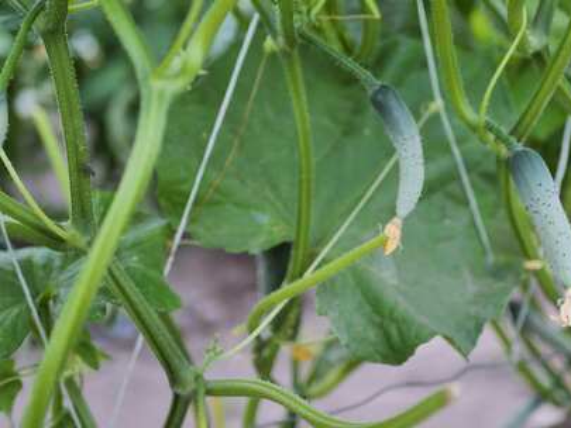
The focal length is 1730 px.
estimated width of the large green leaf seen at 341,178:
0.17 metres
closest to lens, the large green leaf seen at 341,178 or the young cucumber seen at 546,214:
the young cucumber
